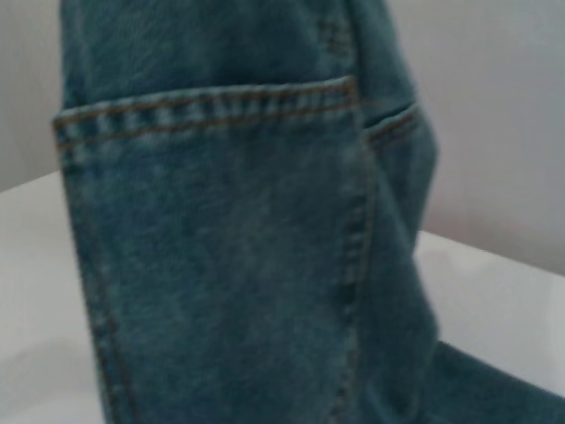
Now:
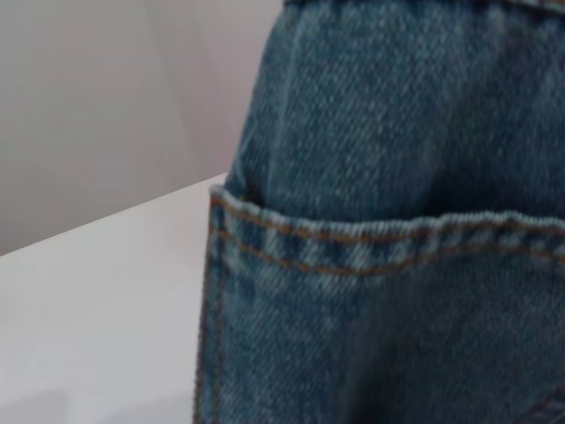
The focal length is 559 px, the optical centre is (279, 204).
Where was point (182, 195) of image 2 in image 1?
[6, 195]
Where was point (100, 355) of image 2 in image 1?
out of view
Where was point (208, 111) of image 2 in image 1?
[37, 113]
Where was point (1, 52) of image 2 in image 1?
out of view
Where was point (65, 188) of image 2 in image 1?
out of view
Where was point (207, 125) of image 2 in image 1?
[36, 127]
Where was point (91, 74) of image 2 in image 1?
out of view
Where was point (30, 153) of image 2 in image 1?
out of view
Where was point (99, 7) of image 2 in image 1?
out of view
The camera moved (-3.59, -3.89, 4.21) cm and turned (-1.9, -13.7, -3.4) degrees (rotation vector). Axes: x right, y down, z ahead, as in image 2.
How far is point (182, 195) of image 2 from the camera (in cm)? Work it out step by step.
In image 1: (6, 195)
Lens distortion: small
Corrected for the turn = (6, 195) rotated by (1.9, 13.7, 3.4) degrees = (158, 167)
Parallax in y = 167 − 195 = -28 px
Pixels from centre = 167 − 204 = -37 px
Depth = (focal length × move down − pixels from centre × move ahead) / parallax = (559 × (-3.89) − (-37) × 4.21) / (-28) = (-2174.51 − (-155.77)) / (-28) = -2018.74 / (-28) = 72.1 cm
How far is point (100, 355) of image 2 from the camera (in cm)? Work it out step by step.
In image 1: out of view, so can't triangulate
Depth by eye ≈ 44.2 cm
